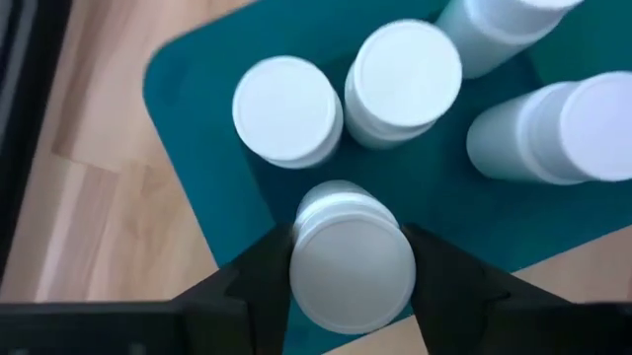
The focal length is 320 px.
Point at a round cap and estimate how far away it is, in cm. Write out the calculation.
Location: (407, 67)
Edge pixels: (369, 111), (445, 35)
Size in the image = √((445 - 369)² + (111 - 35)²) = 107 px
Physical size ≈ 3.5 cm
Depth = focal length × physical size / size in the image = 320 × 3.5 / 107 = 10.5 cm
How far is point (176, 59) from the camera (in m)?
0.12
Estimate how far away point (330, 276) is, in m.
0.09
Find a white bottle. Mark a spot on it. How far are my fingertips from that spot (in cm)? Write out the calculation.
Where the fingertips would meet: at (348, 236), depth ≈ 11.0 cm
White bottle: at (551, 138), depth ≈ 10.8 cm
Forward = object depth - fingertip depth = 10.8 - 11.0 = -0.2 cm
Right of the fingertips ≈ 6.9 cm
Down from the fingertips ≈ -3.3 cm
Total distance = √(forward² + right² + down²) = √((-0.2)² + 6.9² + (-3.3)²) = 7.7 cm
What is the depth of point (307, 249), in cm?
8.5
